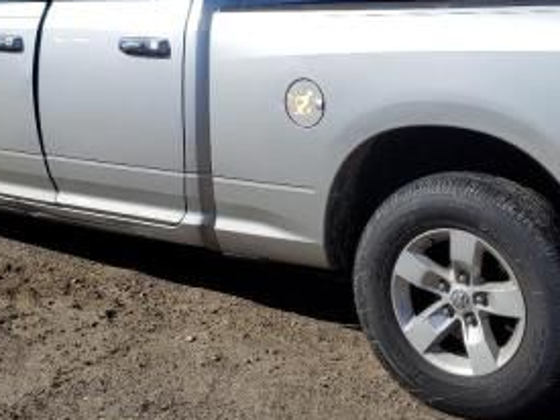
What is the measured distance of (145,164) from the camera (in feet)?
14.2

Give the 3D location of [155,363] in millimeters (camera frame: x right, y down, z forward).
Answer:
(-475, 589, 4215)

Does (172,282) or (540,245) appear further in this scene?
(172,282)

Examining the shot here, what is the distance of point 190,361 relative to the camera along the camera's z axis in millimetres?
4228

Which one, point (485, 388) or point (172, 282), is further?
point (172, 282)

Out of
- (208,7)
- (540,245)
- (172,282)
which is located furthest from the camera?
(172,282)

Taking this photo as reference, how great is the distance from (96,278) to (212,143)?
139 centimetres

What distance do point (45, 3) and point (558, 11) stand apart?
2.40m

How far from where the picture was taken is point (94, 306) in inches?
190

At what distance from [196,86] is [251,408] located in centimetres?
121

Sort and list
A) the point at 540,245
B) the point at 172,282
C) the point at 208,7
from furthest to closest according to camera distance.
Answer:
the point at 172,282
the point at 208,7
the point at 540,245

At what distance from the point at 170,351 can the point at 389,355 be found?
3.26 ft

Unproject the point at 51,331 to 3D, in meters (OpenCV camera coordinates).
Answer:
(-0.94, 0.50, 4.56)

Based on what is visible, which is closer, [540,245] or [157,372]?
[540,245]

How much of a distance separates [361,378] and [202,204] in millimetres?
916

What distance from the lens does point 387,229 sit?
3.65 metres

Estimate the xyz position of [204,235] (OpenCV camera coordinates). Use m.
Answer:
(-0.30, 0.10, 4.28)

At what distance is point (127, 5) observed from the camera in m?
4.32

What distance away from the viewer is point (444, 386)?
3634 millimetres

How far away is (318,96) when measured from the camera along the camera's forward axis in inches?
147

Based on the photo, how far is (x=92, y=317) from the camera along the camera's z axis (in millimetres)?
4710

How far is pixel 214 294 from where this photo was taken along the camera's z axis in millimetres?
4977

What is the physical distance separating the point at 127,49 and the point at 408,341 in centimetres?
162
